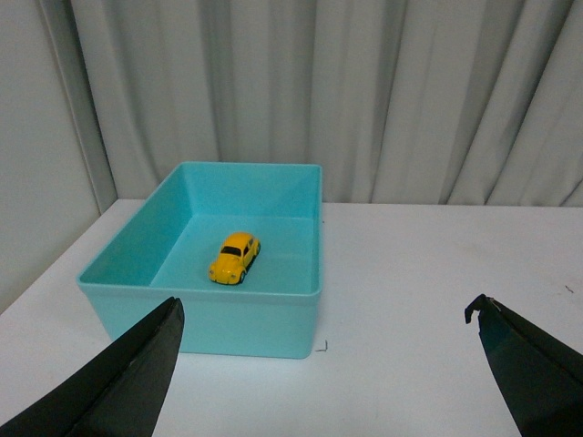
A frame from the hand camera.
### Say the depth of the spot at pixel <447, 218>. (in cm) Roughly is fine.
68 cm

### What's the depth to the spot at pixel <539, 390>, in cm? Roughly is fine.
8 cm

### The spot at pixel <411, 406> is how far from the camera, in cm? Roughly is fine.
35 cm

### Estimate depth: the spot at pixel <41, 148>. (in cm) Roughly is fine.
51 cm

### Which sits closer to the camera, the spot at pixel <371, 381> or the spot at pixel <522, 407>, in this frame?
the spot at pixel <522, 407>

